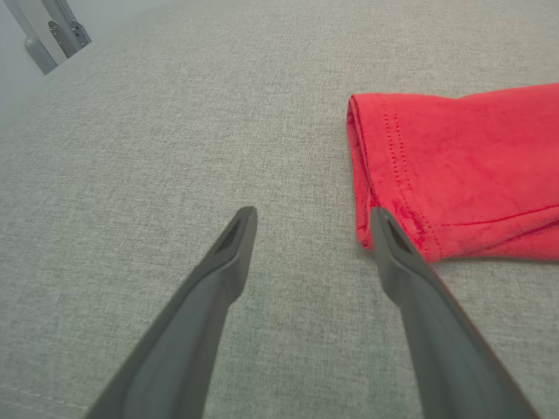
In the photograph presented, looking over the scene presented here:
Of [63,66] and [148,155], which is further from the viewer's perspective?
[63,66]

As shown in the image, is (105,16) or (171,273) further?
(105,16)

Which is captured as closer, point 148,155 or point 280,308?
point 280,308

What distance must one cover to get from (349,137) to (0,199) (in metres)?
0.217

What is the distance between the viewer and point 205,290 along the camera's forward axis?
0.074 meters

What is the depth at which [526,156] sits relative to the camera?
129 mm

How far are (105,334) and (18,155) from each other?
0.509 feet

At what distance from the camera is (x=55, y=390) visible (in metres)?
0.128

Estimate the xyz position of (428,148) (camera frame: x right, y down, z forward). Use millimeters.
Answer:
(76, -32, 138)

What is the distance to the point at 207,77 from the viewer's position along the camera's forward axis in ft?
0.731

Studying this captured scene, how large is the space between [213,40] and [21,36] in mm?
735

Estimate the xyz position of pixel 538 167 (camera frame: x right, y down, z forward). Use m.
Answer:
(0.126, -0.020, 0.124)

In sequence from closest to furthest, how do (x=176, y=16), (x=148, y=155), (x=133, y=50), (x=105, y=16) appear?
1. (x=148, y=155)
2. (x=133, y=50)
3. (x=176, y=16)
4. (x=105, y=16)

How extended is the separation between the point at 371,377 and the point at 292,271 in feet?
0.174

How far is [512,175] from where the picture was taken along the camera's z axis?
0.407 ft

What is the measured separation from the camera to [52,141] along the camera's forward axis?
205 millimetres

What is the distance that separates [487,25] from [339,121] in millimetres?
192

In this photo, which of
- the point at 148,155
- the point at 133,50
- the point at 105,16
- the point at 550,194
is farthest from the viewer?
the point at 105,16

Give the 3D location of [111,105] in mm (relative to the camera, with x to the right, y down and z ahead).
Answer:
(-126, -79, 220)

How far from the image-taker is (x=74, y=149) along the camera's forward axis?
19.6 centimetres

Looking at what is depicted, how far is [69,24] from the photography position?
2.518 ft

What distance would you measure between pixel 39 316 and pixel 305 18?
1.013ft

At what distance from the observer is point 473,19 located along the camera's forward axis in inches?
9.31
